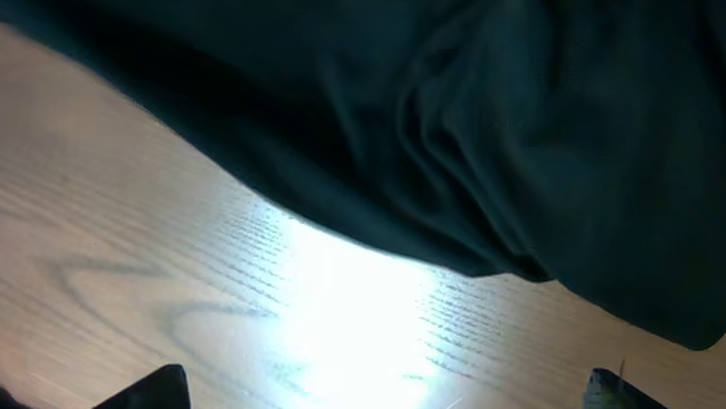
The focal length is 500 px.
* **point-to-point distance the surface at [71, 301]–the surface at [676, 362]:** 42.9 cm
* **direct distance the surface at [45, 150]–the surface at [262, 259]:** 17.4 cm
* **which farther the surface at [699, 221] vs the surface at [71, 301]:** the surface at [71, 301]
* **depth of the surface at [262, 259]:** 33.3 cm
* **distance from camera to the surface at [261, 346]:** 35.8 cm
* **the surface at [45, 150] depth beyond the surface at [676, 362]:** 8.4 cm
* **camera range to the surface at [506, 230]:** 26.5 cm
